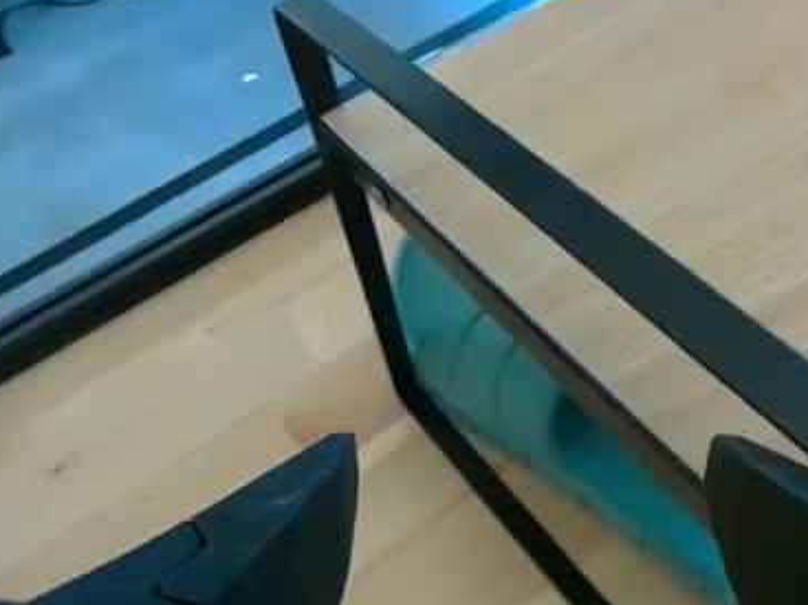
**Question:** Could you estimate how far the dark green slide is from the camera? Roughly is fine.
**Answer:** The camera is 30 cm from the dark green slide.

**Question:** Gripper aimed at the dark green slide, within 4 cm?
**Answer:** No

